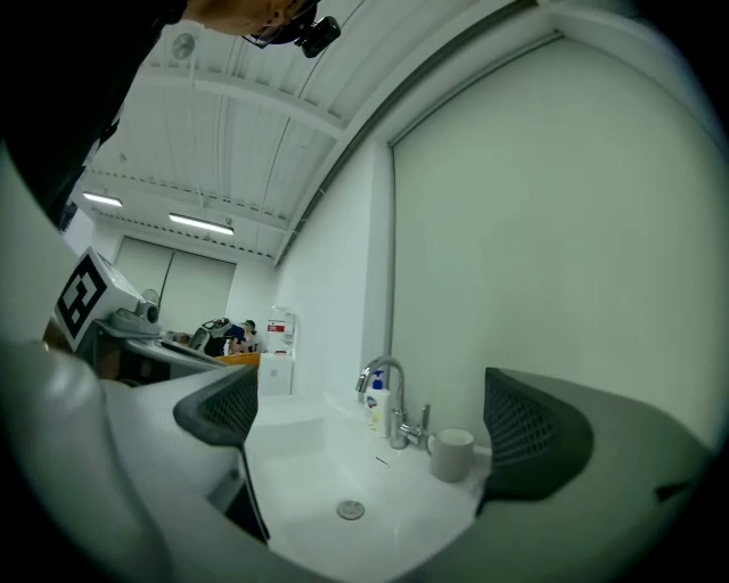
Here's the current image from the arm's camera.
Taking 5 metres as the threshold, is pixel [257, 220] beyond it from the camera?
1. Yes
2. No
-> 2.
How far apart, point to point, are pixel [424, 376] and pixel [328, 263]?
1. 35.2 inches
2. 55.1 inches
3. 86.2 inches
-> 1.
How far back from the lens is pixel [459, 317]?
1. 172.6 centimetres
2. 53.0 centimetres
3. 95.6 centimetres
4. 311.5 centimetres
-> 2.
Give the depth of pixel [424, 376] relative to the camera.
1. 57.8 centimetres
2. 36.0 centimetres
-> 1.
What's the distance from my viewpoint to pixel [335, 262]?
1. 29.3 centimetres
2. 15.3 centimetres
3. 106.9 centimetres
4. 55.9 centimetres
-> 3.
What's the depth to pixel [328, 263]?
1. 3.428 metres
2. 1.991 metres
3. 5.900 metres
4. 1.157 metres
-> 4.
